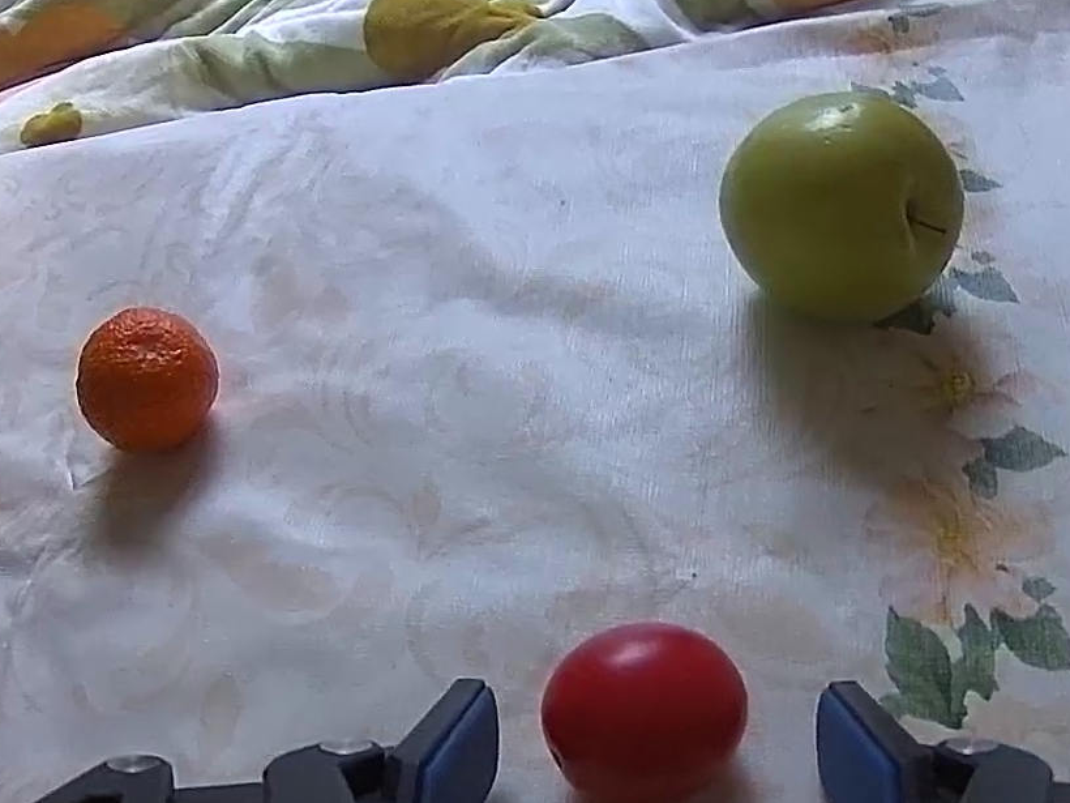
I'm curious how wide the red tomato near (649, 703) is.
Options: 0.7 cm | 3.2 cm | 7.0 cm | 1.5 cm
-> 3.2 cm
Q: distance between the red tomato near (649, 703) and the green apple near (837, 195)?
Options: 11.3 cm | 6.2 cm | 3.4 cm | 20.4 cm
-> 11.3 cm
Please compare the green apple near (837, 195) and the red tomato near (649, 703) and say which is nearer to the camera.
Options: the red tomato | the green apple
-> the red tomato
